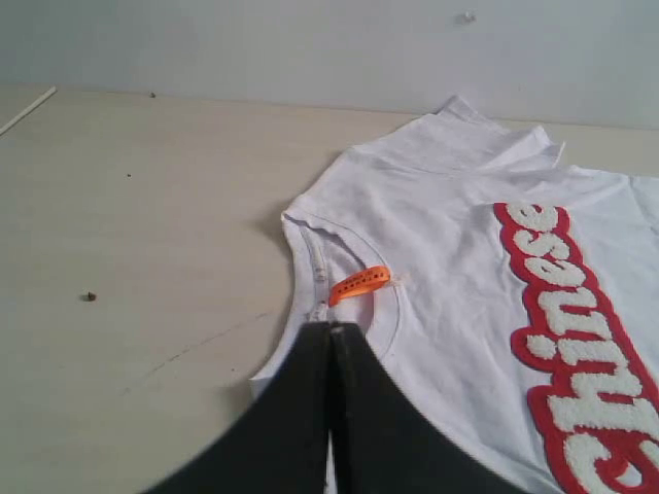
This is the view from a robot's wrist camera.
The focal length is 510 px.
What's farther from the viewpoint: the orange tag at [359, 283] or pixel [262, 163]? Reply in plain English. Pixel [262, 163] is the more distant one.
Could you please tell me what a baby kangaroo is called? A joey.
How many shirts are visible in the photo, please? There is one shirt visible.
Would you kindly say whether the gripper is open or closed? The gripper appears to be closed.
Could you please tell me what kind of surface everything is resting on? Everything is resting on a flat, light tan surface that looks like a tabletop.
How far is the collar at [316, 255] from where the picture was taken? Reply in plain English. Looks like 41.4 centimeters.
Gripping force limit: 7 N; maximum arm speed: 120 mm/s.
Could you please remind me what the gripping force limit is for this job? The gripping force limit is 7 N.
Q: distance between the collar at [316, 255] and pixel [262, 163]? Reply in plain English. I'd say 16.6 centimeters.
